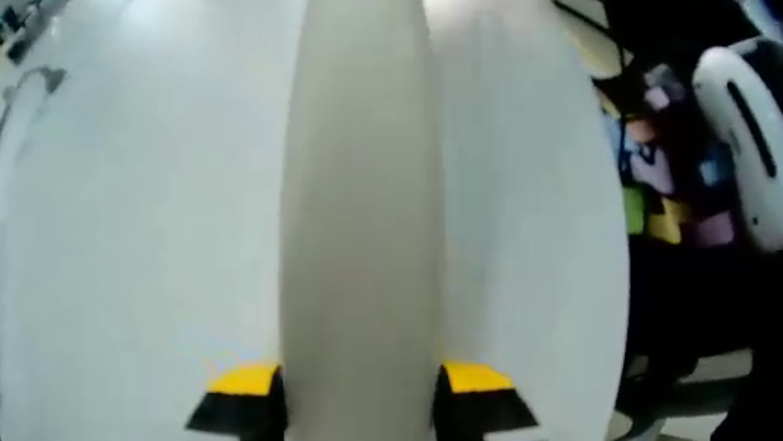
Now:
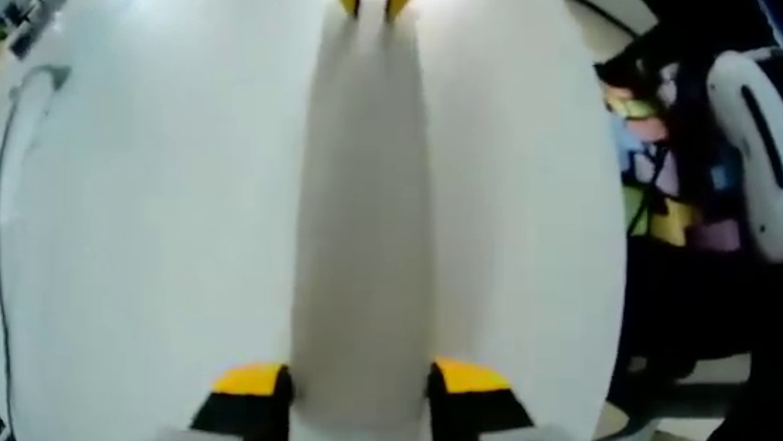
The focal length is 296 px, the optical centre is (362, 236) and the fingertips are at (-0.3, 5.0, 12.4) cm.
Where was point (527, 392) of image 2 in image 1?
[532, 394]
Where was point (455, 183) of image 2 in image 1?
[459, 183]
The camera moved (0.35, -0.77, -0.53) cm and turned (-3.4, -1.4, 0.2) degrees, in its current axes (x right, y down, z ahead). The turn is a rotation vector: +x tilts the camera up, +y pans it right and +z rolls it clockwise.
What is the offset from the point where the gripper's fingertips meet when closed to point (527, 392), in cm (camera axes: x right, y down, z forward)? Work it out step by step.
Match in image 1: (532, 394)
Lens distortion: too large to triangulate
Estimated depth ≈ 13.0 cm
Right of the camera ≈ 9.3 cm
Down from the camera ≈ 8.7 cm
From the fingertips = (right, down, depth) − fingertips = (9.3, 8.7, 13.0) − (-0.3, 5.0, 12.4) = (9.6, 3.7, 0.6) cm
Is that point where the fingertips would close? no
